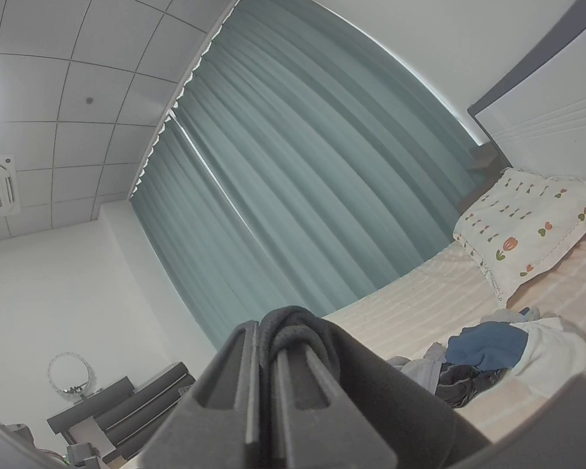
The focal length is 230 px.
### I'd like the distance from the camera to the point at (x=86, y=276). (Unit: cm) Use a full sentence.
From where the picture was taken, the point at (x=86, y=276) is about 220 centimeters away.

### closer to camera: the point at (x=444, y=159) or the point at (x=402, y=336)? Use a full sentence.
Of the two, the point at (x=444, y=159) and the point at (x=402, y=336), the one nearest the camera is the point at (x=402, y=336).

### Tell me: the point at (x=206, y=359) or the point at (x=253, y=149), which is nearer the camera? Use a full sentence.
Checking the point at (x=206, y=359) against the point at (x=253, y=149), the one with less depth is the point at (x=253, y=149).

### Estimate how far from the lens the point at (x=207, y=157) is. (Unit: cm) Use a full sentence.
The range from the camera to the point at (x=207, y=157) is 199 centimeters.

### Range to the point at (x=450, y=178), in cm? Use a full sentence.
The picture puts the point at (x=450, y=178) at a depth of 126 centimeters.

### How much distance lies between the point at (x=253, y=149) and the point at (x=86, y=276), point to point, in cm? Use a full sentence.
The distance separating the point at (x=253, y=149) and the point at (x=86, y=276) is roughly 270 centimeters.

### If you measured straight from the point at (x=207, y=157) to the point at (x=402, y=336) with a ruler, what would you get, in cm? Use a full sentence.
The actual distance between the point at (x=207, y=157) and the point at (x=402, y=336) is close to 204 centimeters.

### what's the real distance the point at (x=444, y=159) to the point at (x=206, y=359)
(Unit: cm) Use a full sentence.
The actual distance between the point at (x=444, y=159) and the point at (x=206, y=359) is close to 311 centimeters.

